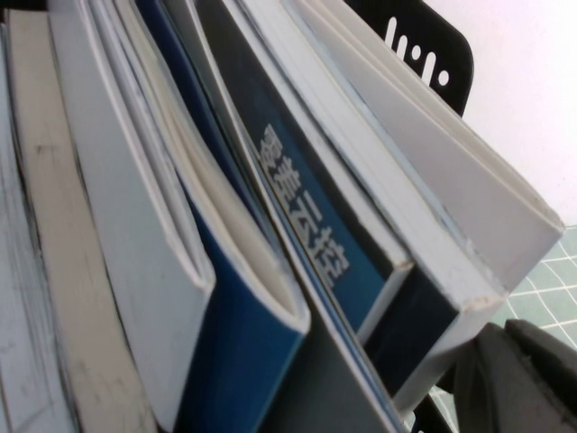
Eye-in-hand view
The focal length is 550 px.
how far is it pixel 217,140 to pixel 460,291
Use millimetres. 62 mm
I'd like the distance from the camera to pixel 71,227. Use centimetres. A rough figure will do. 15 cm
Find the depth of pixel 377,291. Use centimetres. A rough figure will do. 12 cm
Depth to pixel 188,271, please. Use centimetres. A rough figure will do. 10 cm
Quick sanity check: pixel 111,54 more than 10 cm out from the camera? yes
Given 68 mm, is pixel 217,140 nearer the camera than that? no
